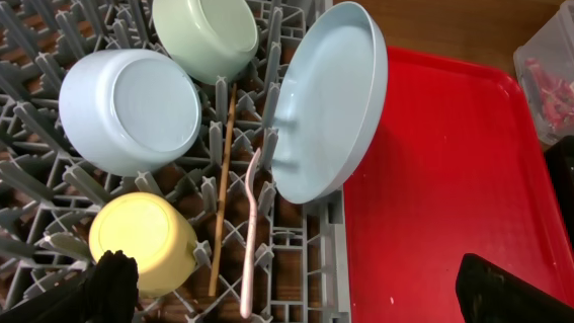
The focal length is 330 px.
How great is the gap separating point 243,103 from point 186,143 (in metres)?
0.106

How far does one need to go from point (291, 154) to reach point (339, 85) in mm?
96

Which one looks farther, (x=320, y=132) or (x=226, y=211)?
(x=226, y=211)

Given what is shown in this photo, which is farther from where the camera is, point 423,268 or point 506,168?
point 506,168

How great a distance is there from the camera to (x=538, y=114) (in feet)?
1.580

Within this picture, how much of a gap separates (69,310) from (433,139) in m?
0.449

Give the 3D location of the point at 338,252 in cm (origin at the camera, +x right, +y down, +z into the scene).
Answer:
(4.1, 7.1, 25.7)

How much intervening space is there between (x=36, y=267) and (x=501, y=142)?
1.855 feet

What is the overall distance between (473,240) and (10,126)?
52.3 cm

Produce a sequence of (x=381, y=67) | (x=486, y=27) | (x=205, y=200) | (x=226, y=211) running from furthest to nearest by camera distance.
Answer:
(x=486, y=27) > (x=226, y=211) > (x=205, y=200) > (x=381, y=67)

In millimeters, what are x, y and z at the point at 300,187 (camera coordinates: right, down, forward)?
(13, 25, 314)

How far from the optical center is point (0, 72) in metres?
0.307

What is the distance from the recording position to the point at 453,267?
371 mm

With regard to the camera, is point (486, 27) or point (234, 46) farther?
point (486, 27)

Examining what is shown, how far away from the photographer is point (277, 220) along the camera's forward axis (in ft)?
1.169

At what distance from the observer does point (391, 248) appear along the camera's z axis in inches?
14.50

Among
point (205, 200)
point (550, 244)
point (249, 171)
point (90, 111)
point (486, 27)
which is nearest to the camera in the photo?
point (90, 111)

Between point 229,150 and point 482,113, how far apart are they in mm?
376

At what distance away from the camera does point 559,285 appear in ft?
1.264

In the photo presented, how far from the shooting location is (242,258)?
1.096 ft

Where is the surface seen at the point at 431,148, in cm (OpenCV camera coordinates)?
(19.5, -1.8, 43.4)

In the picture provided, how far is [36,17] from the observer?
40.3 cm

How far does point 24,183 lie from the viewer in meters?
0.275
